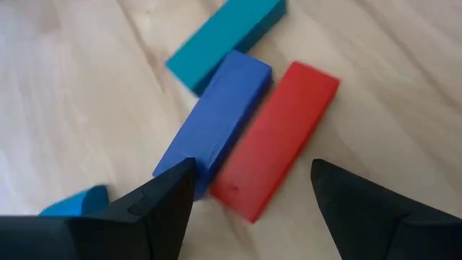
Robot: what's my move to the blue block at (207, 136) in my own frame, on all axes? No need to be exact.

Measured from the fingertips in the gripper frame, the blue block at (207, 136) lies 22 mm to the left, 17 mm up and 4 mm forward.

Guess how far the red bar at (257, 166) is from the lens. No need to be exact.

Seen from the camera, the red bar lies at a depth of 99 mm.

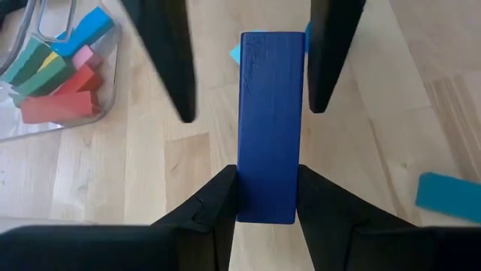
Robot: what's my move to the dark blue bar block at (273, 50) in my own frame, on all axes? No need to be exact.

Measured from the fingertips in the gripper frame, the dark blue bar block at (273, 50) lies 1 mm to the right, 55 mm up and 1 mm back.

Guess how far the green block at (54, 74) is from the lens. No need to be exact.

Seen from the camera, the green block at (54, 74) lies at a depth of 276 mm.

